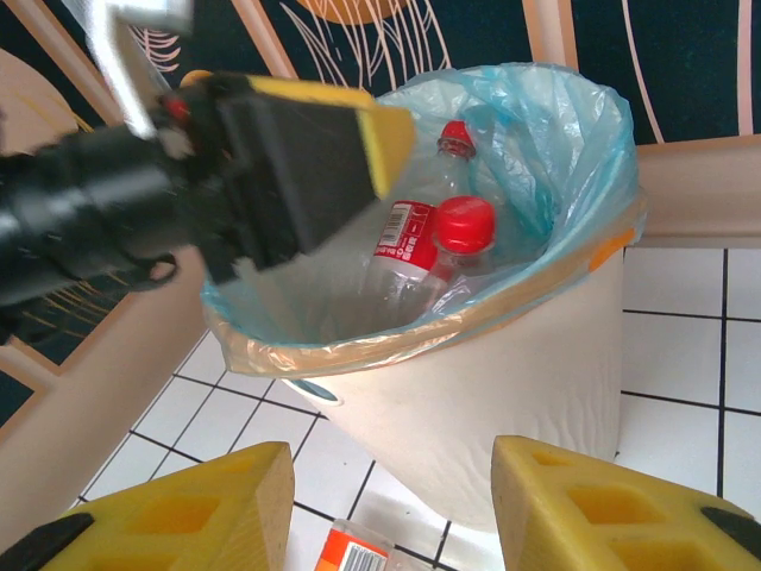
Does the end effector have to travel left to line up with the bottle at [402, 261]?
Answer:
No
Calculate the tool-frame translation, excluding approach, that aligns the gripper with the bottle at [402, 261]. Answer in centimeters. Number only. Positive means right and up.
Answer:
1.3, -5.8
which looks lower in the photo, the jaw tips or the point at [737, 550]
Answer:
The point at [737, 550]
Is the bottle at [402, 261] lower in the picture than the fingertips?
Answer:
No
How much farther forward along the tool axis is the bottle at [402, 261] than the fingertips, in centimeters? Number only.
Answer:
24.1
